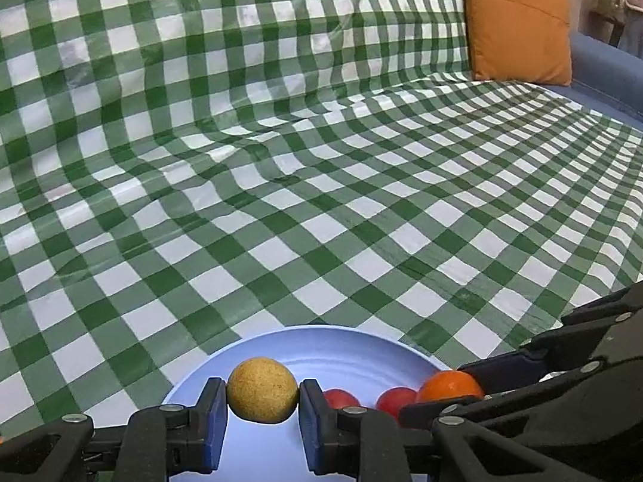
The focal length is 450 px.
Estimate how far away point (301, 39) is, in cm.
60.0
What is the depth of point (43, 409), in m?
0.271
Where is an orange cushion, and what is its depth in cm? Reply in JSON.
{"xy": [516, 3], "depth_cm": 80.8}
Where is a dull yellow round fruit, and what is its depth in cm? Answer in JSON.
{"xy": [261, 389], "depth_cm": 14.4}
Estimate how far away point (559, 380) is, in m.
0.123
